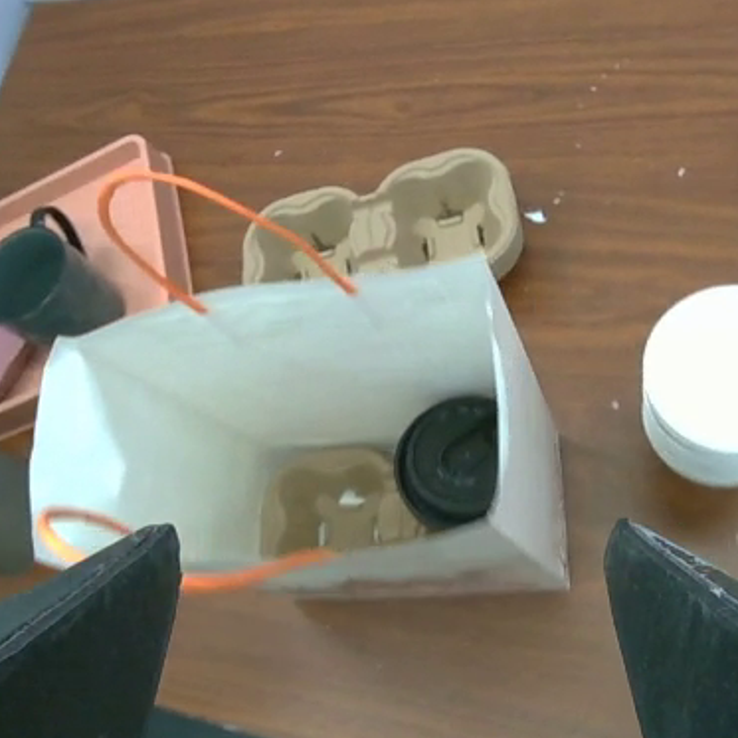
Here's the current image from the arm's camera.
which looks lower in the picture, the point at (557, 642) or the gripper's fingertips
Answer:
The point at (557, 642) is lower in the picture.
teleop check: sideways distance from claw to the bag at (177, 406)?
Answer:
Estimate: 12.6 centimetres to the left.
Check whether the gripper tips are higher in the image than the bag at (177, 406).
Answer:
No.
